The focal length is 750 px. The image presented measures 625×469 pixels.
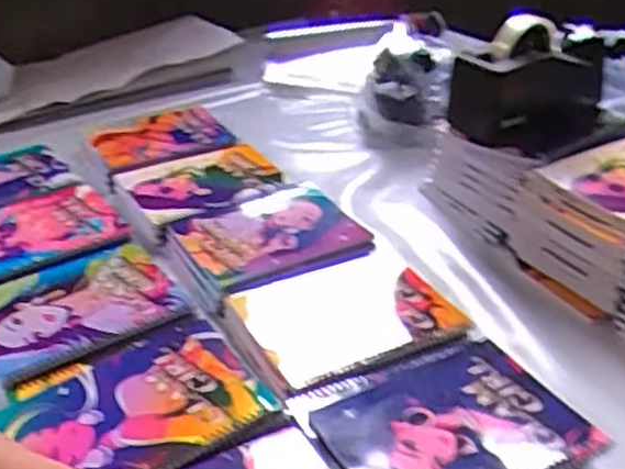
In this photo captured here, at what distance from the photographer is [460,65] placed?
33.91 inches

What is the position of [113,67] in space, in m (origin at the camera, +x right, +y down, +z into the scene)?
(-0.342, -0.287, 1.278)

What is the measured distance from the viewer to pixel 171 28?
1172 millimetres

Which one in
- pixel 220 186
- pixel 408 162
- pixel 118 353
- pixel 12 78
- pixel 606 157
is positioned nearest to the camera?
pixel 118 353

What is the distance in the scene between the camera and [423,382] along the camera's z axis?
653mm

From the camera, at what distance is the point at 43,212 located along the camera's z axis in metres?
0.874

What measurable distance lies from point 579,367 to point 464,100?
31.9 cm

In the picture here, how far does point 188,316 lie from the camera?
737 mm

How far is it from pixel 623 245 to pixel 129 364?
1.535ft

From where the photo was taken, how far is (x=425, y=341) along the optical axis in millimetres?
712

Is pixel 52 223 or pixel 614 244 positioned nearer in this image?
pixel 614 244

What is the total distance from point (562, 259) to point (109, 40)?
0.853m

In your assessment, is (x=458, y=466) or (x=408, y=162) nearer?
(x=458, y=466)

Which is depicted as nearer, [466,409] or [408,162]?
[466,409]

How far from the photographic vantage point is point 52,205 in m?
0.886

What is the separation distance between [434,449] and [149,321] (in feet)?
0.971

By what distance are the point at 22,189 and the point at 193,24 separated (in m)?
0.403

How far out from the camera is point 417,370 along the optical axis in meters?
0.668

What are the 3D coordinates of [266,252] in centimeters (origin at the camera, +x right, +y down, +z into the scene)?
(-5.1, 1.9, 82.2)

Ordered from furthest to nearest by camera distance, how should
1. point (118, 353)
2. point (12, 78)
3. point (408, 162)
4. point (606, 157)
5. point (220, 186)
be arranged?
point (12, 78), point (408, 162), point (220, 186), point (606, 157), point (118, 353)

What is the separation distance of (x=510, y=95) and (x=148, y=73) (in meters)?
0.622

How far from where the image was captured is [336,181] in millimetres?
997

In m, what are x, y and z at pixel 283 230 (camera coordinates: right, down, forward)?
(-0.032, -0.005, 0.835)
